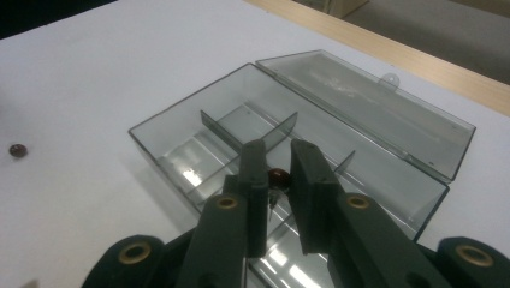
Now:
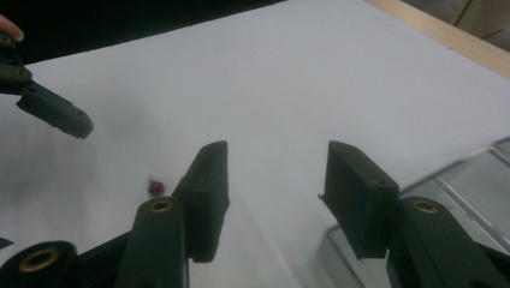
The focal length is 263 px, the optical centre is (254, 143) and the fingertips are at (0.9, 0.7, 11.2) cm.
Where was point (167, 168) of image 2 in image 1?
[28, 136]
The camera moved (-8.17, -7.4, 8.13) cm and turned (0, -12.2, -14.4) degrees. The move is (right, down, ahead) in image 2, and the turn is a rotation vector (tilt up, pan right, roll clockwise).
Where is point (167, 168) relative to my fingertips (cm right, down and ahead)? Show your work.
Same point in image 1: (28, 136)
Lens distortion: small
With the camera's turn undone = (28, 136) rotated by (0, 12.2, 14.4) degrees = (118, 95)
Parallax in y = 95 - 168 = -73 px
Pixels from centre = 95 - 143 = -48 px
Depth = (focal length * move down - pixels from centre * move ahead) / parallax = (263 * (-7.4) - (-48) * 8.13) / (-73) = (-1946.2 - (-390.24)) / (-73) = -1555.96 / (-73) = 21.3 cm
Right of the camera = (x - centre x) * depth / focal length = (167 - 254) * 21.3 / 263 = -7.0 cm
Down from the camera = (y - centre y) * depth / focal length = (168 - 143) * 21.3 / 263 = 2.0 cm
From the fingertips = (right, down, depth) - fingertips = (-7.0, 2.0, 21.3) - (0.9, 0.7, 11.2) = (-7.9, 1.3, 10.1) cm
Between the fingers? no
